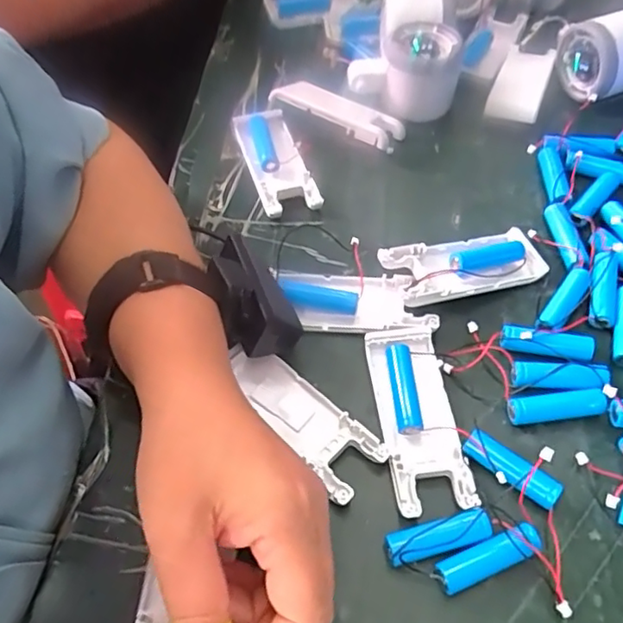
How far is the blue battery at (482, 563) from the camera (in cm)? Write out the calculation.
Endpoints: (440, 580), (538, 534)
Real span ≈ 5.1 cm
Apparent span = sqrt((538 - 440)^2 + (580 - 534)^2) = 108 px
Focal length ≈ 580 px
Depth = focal length * real span / apparent span = 580 * 5.1 / 108 = 27.4 cm
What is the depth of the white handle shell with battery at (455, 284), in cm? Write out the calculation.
Endpoints: (383, 268), (532, 244)
Real span ≈ 9.3 cm
Apparent span = sqrt((532 - 383)^2 + (268 - 244)^2) = 151 px
Depth = focal length * real span / apparent span = 580 * 9.3 / 151 = 35.7 cm
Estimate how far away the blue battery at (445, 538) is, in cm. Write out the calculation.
Endpoints: (385, 552), (490, 520)
Real span ≈ 5.2 cm
Apparent span = sqrt((490 - 385)^2 + (552 - 520)^2) = 110 px
Depth = focal length * real span / apparent span = 580 * 5.2 / 110 = 27.4 cm
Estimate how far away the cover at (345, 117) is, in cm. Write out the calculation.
Endpoints: (273, 88), (402, 140)
Real span ≈ 10.9 cm
Apparent span = sqrt((402 - 273)^2 + (140 - 88)^2) = 139 px
Depth = focal length * real span / apparent span = 580 * 10.9 / 139 = 45.5 cm
